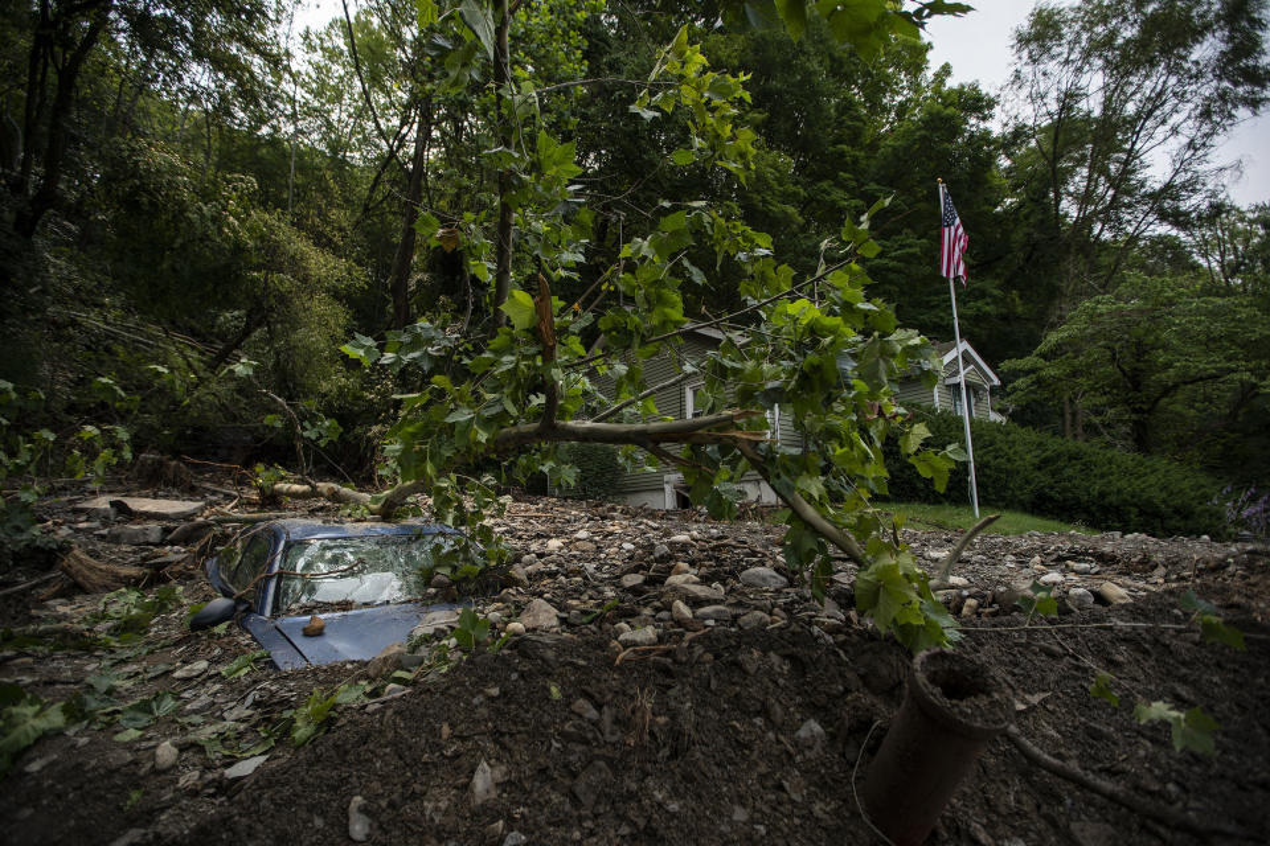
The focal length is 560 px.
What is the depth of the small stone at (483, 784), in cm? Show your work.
Endpoints: (483, 759), (483, 803)
True span ~ 14.5 cm
Span in pixels = 803 - 759 = 44 px
Depth = focal length * true span / span in pixels = 560 * 14.5 / 44 = 184.5 cm
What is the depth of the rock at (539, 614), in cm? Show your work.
Endpoints: (518, 619), (559, 619)
True span ~ 20.7 cm
Span in pixels = 559 - 518 = 41 px
Depth = focal length * true span / span in pixels = 560 * 20.7 / 41 = 282.7 cm
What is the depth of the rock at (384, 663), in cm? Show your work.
Endpoints: (368, 676), (406, 645)
True span ~ 21.9 cm
Span in pixels = sqrt((406 - 368)**2 + (676 - 645)**2) = 49 px
Depth = focal length * true span / span in pixels = 560 * 21.9 / 49 = 250.3 cm
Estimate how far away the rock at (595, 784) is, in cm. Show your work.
Endpoints: (606, 763), (578, 803)
True span ~ 16.2 cm
Span in pixels = sqrt((606 - 578)**2 + (803 - 763)**2) = 49 px
Depth = focal length * true span / span in pixels = 560 * 16.2 / 49 = 185.1 cm
